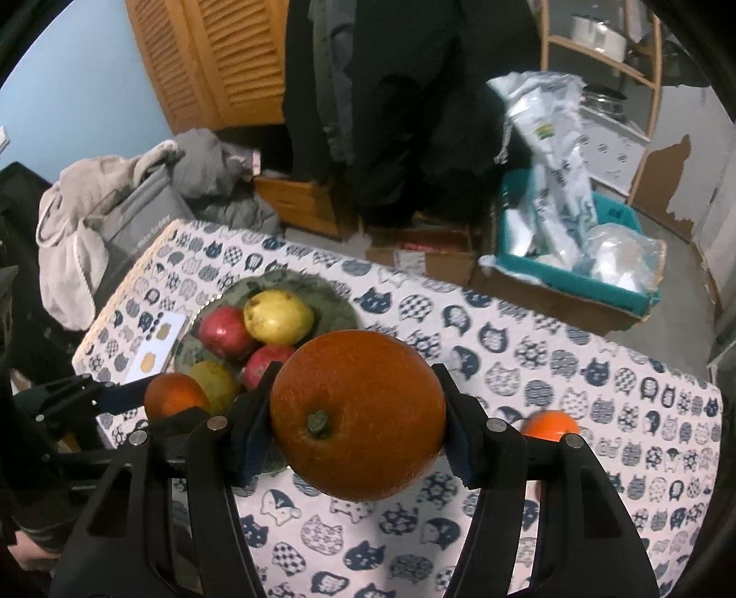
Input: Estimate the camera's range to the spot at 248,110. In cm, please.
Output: 63.6 centimetres
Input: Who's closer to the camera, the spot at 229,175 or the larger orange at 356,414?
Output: the larger orange at 356,414
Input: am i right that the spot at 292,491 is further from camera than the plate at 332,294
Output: no
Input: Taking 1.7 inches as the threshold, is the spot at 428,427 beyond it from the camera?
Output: yes
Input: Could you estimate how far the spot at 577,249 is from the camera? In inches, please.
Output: 15.2 inches
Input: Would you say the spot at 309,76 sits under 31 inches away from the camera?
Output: yes
